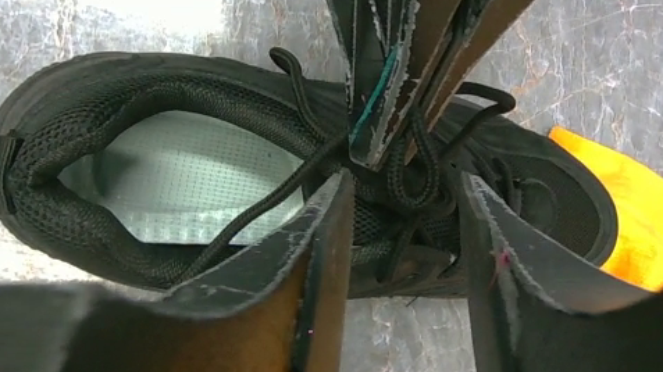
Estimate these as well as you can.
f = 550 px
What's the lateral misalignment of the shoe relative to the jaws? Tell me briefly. 10.3 centimetres left to line up with the shoe.
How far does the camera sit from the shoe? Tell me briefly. Estimated at 19.7 centimetres.
